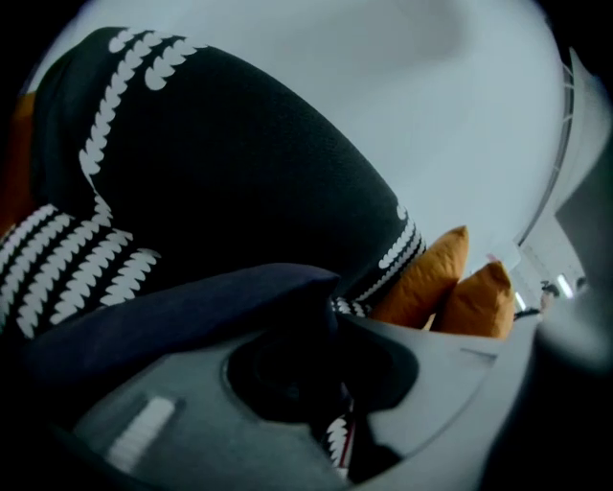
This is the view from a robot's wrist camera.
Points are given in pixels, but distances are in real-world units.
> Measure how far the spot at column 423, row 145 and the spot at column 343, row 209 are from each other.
319 mm
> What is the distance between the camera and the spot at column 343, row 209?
234 mm
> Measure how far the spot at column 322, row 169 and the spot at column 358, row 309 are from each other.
414 mm
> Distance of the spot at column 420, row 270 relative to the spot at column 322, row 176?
323 mm
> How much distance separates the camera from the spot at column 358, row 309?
424 mm
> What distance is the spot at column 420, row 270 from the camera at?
308 mm
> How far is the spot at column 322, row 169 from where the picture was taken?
192 mm
